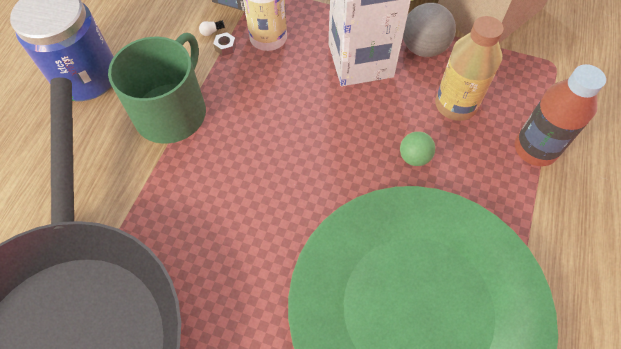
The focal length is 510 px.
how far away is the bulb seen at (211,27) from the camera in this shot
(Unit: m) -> ~0.677 m
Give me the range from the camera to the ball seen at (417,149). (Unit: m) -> ~0.560 m
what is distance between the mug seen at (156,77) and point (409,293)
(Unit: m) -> ~0.396 m
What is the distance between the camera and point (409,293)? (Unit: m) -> ~0.517 m
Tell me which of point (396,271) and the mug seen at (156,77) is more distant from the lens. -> the mug seen at (156,77)
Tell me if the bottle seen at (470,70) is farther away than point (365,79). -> nope
